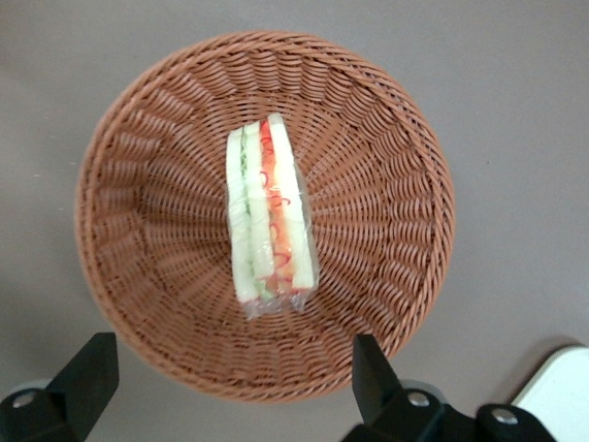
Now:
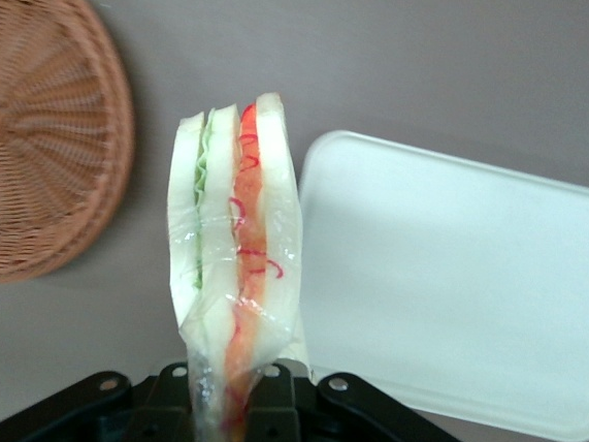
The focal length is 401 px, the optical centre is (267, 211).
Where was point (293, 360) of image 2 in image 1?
moved
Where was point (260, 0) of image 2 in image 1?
[566, 202]
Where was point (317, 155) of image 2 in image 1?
[556, 359]
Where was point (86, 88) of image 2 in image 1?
[374, 226]
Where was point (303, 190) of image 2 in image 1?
[529, 386]
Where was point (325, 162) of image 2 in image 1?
[560, 368]
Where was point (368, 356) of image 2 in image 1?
out of view
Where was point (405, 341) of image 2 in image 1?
out of view
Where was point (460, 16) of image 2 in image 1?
out of view
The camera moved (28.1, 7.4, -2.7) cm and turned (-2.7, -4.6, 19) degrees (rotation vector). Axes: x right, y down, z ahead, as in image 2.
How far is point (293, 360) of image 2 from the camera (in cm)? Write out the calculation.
Match in image 1: it moved, so can't triangulate
Estimated depth ≈ 12.6 cm
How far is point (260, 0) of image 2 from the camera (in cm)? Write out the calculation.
Match in image 1: (566, 202)
Lens distortion: small
With the camera's turn undone = (566, 202) rotated by (2.7, 4.6, -19) degrees = (597, 72)
Disparity in x = 597 − 260 = 337 px
Pixels from centre = 597 − 267 = 330 px
Depth = (focal length × move right − pixels from centre × move ahead) ÷ disparity = (401 × 28.1 − 330 × (-2.7)) ÷ 337 = (11268.1 − (-891)) ÷ 337 = 12159.1 ÷ 337 = 36.1 cm
